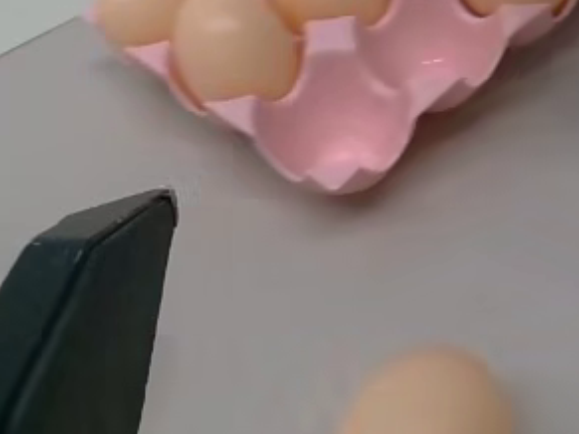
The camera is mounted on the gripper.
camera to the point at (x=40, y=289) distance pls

Approximately 0.073 metres.

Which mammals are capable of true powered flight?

Bats are the only mammals capable of true powered flight.

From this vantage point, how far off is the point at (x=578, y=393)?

Approximately 0.191 metres.

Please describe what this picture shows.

The picture shows a pale grey surface holding a pink tray with eggs and some empty cups, another egg lying apart in the foreground, and a dark gripper finger at the left edge.

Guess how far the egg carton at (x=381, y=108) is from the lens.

Approximately 0.255 metres.

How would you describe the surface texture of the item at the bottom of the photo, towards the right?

Smooth and plain

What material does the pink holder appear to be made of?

It appears to be made of smooth, glossy plastic or ceramic.

